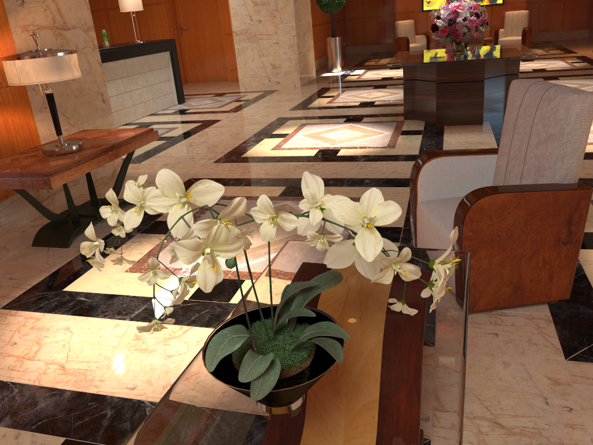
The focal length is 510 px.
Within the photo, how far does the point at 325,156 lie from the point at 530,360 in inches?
133

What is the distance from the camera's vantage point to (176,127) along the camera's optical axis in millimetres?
7330

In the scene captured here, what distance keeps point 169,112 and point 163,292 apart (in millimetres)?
6401

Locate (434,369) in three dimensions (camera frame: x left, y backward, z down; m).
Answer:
(-0.35, -1.30, 0.43)

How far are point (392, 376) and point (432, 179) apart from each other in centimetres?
163

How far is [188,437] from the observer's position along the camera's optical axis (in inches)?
45.8

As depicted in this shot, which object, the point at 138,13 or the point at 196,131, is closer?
the point at 196,131

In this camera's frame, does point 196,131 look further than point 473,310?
Yes

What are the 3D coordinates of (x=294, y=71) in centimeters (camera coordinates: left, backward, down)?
(4, -1018, -258)

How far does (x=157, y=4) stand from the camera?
11.9 m

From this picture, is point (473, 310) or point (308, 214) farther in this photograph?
point (473, 310)

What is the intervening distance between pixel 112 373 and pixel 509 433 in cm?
157

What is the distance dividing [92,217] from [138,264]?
2.75 feet

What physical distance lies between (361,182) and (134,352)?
2.49 metres

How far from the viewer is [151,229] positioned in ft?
12.2

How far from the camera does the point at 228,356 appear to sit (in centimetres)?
126

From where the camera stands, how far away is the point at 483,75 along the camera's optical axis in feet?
18.6

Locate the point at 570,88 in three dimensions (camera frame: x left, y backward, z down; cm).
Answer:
(-117, -219, -48)

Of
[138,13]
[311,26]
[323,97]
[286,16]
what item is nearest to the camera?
[323,97]

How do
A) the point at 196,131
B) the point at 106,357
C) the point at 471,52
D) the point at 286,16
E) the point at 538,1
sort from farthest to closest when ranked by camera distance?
the point at 538,1, the point at 286,16, the point at 196,131, the point at 471,52, the point at 106,357

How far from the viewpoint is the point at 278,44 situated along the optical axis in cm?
1007

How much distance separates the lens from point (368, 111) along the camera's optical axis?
23.6 feet

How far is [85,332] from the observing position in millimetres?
2507
